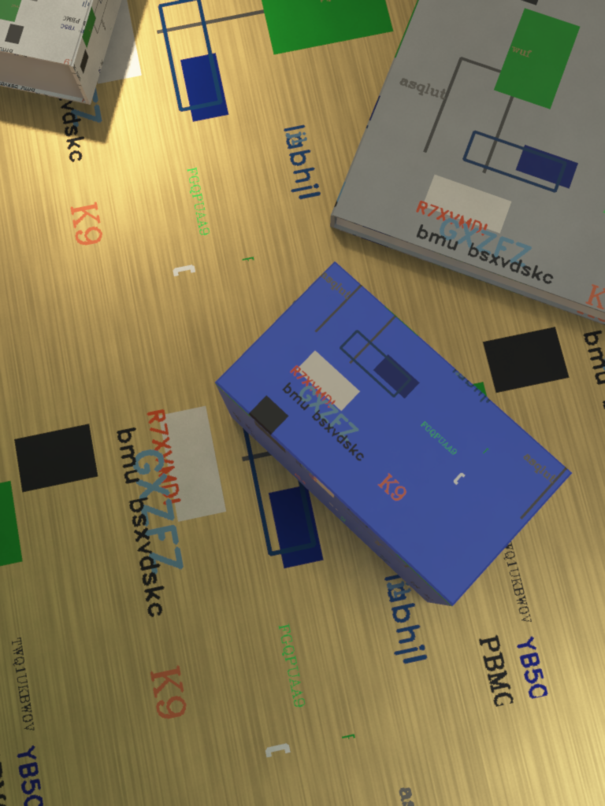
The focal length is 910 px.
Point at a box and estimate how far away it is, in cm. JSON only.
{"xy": [390, 436], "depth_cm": 34.9}
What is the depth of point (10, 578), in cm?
41.6
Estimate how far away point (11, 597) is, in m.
0.415
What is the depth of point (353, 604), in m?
0.413
